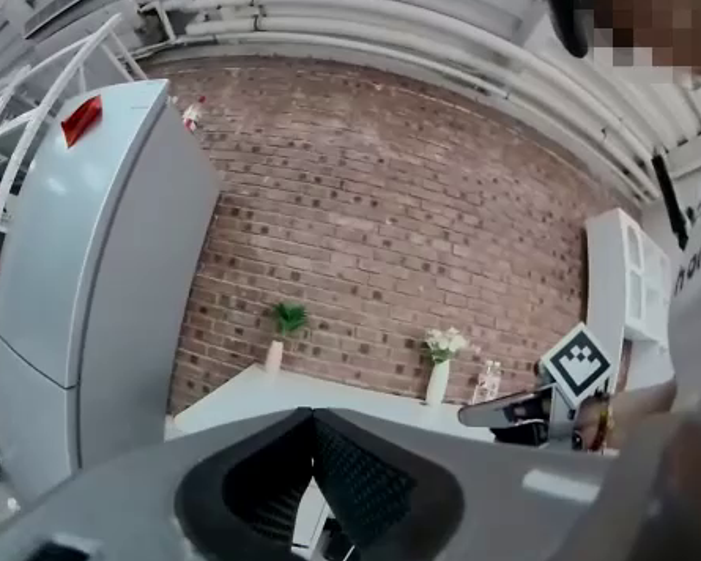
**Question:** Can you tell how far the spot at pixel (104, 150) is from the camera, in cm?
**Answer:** Depth: 35.6 cm.

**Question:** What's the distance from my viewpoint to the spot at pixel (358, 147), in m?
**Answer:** The spot at pixel (358, 147) sits about 1.094 m away.

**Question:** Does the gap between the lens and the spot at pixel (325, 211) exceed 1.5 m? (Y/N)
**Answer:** N

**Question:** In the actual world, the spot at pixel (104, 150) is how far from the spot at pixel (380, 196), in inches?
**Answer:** About 39.9 in.

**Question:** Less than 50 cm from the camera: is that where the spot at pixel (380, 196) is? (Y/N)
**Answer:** N

